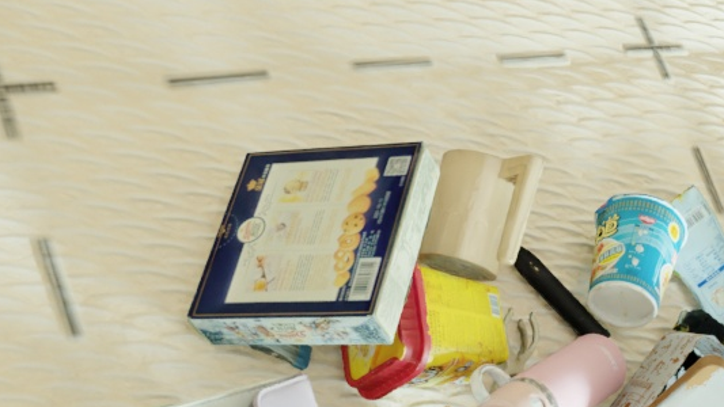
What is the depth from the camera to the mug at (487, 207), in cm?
116.7
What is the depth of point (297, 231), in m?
1.043
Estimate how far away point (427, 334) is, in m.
1.062
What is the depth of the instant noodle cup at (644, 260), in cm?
124.8
